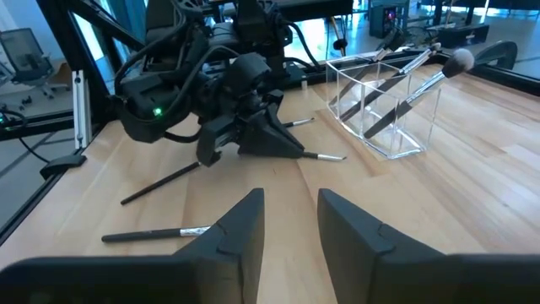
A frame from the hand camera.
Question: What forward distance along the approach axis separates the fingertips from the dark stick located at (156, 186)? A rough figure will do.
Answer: around 204mm

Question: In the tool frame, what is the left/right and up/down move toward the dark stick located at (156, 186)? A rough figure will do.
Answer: left 148mm; down 100mm

